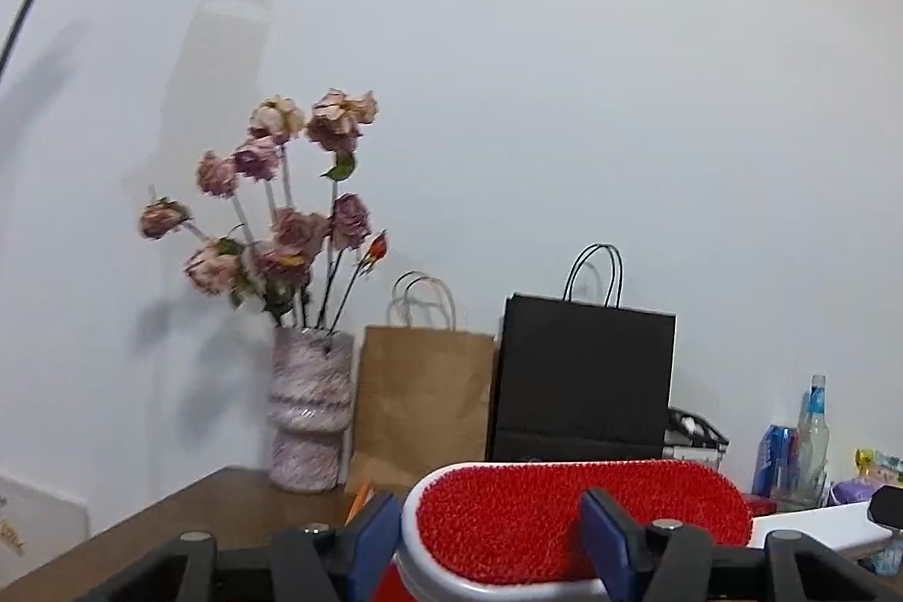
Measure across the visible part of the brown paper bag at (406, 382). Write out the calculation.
True span ≈ 21.0 cm
Edges: (358, 377), (489, 391)
Span in pixels = √((489 − 358)² + (391 − 377)²) = 132 px
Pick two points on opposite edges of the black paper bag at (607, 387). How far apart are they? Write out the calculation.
True span ≈ 26.5 cm
Edges: (494, 376), (669, 393)
Span in pixels = √((669 − 494)² + (393 − 376)²) = 176 px
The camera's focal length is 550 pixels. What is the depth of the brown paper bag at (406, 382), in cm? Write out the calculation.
Distance = focal length × true span / span in pixels = 550 × 21.0 / 132 = 87.5 cm
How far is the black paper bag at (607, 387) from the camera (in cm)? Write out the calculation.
Distance = focal length × true span / span in pixels = 550 × 26.5 / 176 = 82.8 cm
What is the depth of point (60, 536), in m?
0.844
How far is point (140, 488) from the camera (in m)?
0.865
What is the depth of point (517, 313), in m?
0.794
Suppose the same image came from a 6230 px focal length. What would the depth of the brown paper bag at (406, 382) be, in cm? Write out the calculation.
Distance = focal length × true span / span in pixels = 6230 × 21.0 / 132 = 991.1 cm
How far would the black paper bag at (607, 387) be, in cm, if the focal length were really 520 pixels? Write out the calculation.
Distance = focal length × true span / span in pixels = 520 × 26.5 / 176 = 78.3 cm
